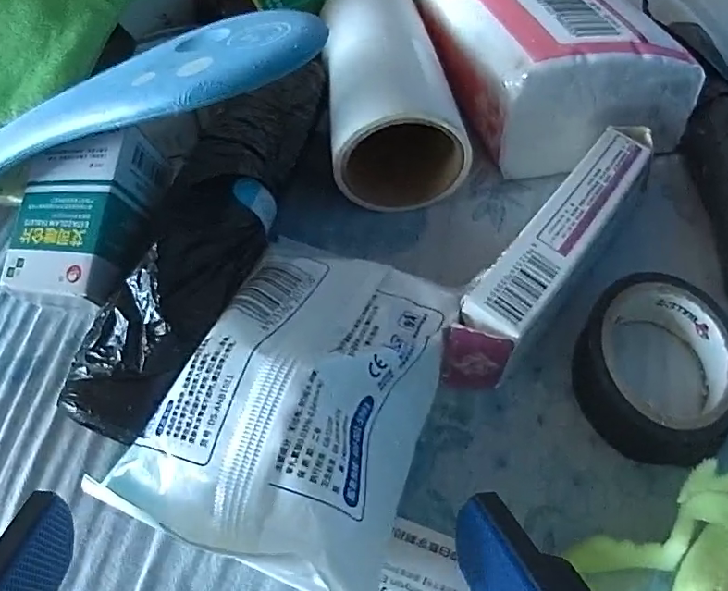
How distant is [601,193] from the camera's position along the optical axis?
0.163 metres

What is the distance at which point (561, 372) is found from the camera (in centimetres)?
16.1

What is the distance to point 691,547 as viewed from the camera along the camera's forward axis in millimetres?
107

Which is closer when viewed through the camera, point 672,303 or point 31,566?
point 31,566

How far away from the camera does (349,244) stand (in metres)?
0.190

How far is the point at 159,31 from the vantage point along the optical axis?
9.09 inches

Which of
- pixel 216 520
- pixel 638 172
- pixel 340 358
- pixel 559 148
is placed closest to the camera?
pixel 216 520

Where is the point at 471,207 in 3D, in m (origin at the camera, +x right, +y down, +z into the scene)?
(0.038, -0.031, 0.198)

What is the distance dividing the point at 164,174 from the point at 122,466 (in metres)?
0.093

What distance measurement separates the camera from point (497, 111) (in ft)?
0.605

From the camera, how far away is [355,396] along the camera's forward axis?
123mm

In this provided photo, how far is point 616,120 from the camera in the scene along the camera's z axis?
0.187 m

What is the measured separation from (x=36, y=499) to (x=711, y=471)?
0.515 ft

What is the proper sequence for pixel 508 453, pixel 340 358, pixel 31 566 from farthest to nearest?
pixel 508 453, pixel 340 358, pixel 31 566

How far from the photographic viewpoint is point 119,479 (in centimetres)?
11.7

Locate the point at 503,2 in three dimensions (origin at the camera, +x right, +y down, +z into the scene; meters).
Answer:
(0.054, -0.105, 0.183)

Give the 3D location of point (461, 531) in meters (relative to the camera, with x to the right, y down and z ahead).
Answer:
(0.021, 0.048, 0.110)

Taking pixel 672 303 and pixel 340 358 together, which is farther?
pixel 672 303

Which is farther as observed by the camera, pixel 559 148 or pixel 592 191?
pixel 559 148

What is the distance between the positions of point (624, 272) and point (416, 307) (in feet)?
0.263

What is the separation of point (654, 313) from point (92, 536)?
180mm
